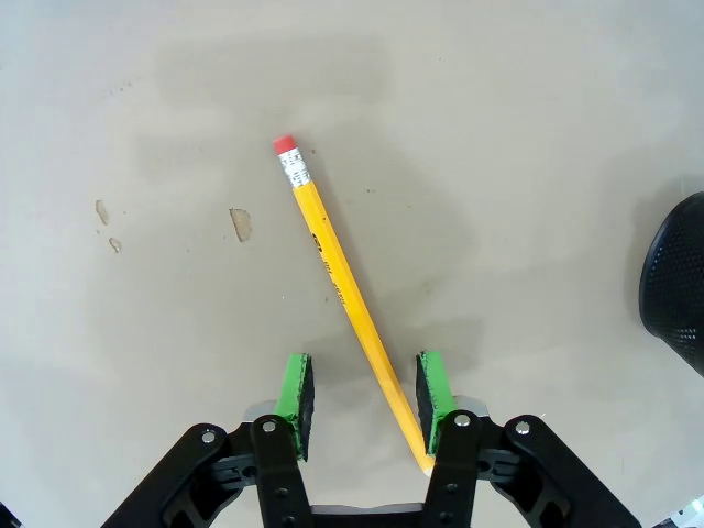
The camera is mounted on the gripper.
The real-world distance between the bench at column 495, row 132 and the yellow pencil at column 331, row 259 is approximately 7.3 centimeters.
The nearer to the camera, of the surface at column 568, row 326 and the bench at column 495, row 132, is the bench at column 495, row 132.
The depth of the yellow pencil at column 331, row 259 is 13.8 centimeters.
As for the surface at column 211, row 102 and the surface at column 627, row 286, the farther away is the surface at column 627, row 286.
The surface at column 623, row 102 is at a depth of 12.3 centimeters.
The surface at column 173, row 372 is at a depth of 16.0 centimeters.
